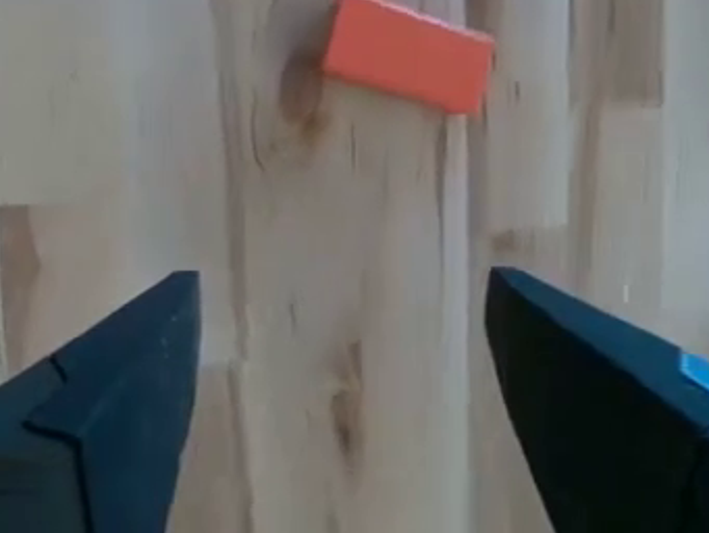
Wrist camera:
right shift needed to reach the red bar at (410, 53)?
yes
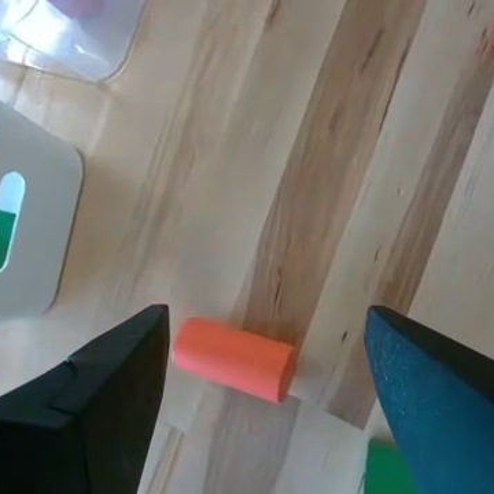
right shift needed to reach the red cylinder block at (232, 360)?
no
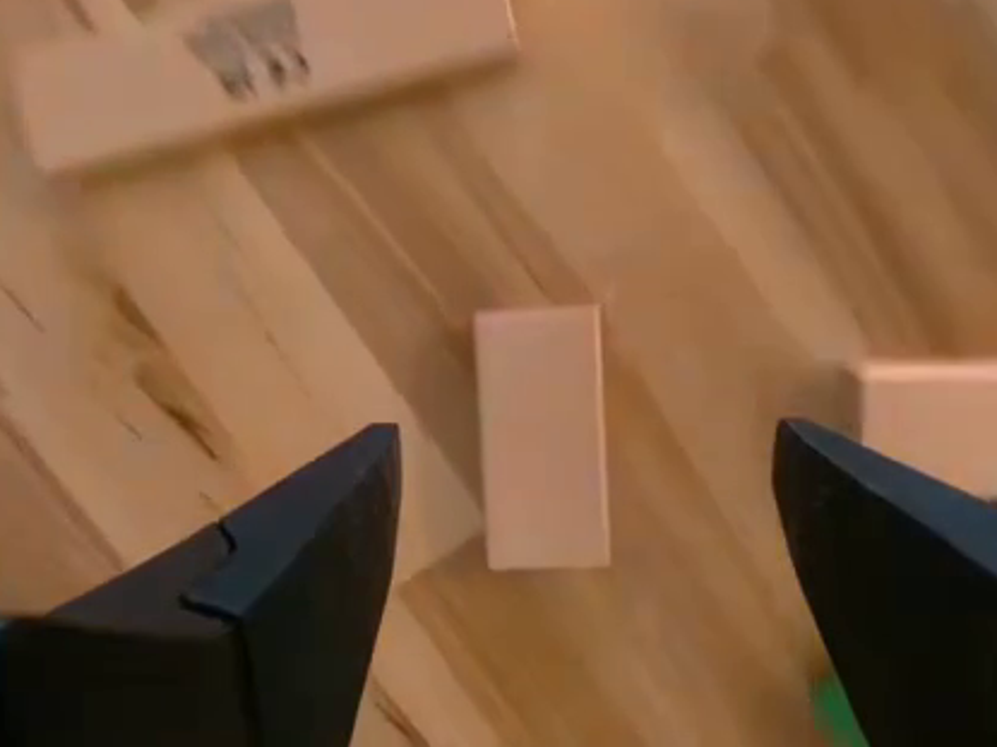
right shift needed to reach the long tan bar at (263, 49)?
no
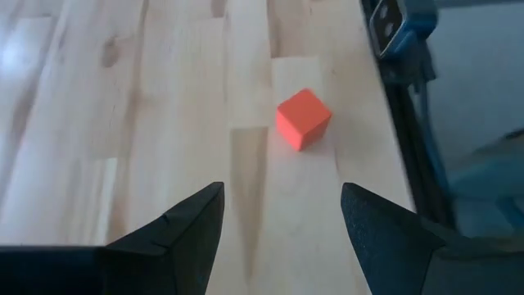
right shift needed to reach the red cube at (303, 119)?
yes
